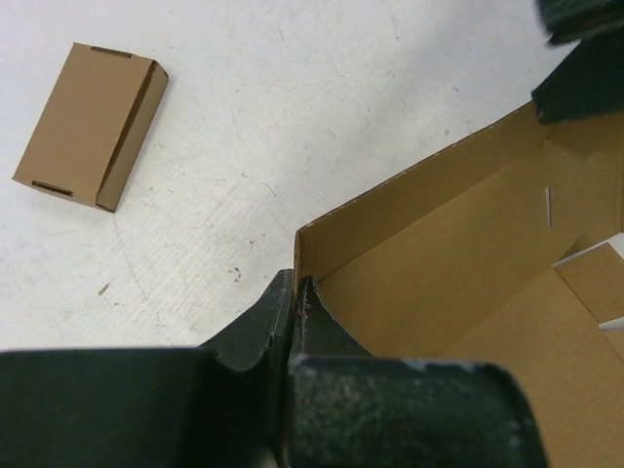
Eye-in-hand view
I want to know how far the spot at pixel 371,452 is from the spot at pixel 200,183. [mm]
311 mm
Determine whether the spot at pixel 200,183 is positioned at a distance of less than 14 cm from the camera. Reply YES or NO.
NO
